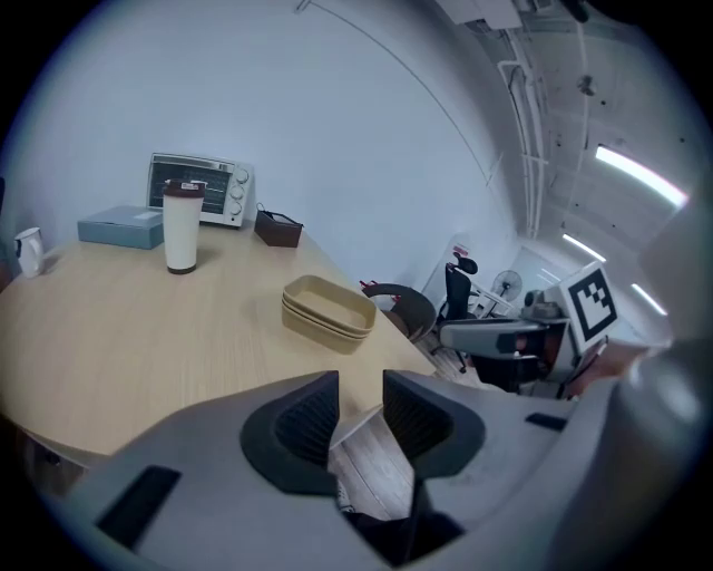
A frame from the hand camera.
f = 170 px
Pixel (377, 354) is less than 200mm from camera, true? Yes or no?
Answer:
No
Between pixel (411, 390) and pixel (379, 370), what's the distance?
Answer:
221mm
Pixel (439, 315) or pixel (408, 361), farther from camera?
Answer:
Pixel (439, 315)
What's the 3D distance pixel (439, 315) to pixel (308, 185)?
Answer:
1663mm
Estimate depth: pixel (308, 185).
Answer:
842mm
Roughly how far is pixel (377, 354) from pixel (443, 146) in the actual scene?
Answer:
1726mm
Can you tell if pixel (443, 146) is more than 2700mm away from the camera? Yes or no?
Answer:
No
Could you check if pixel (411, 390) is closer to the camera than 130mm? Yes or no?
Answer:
Yes
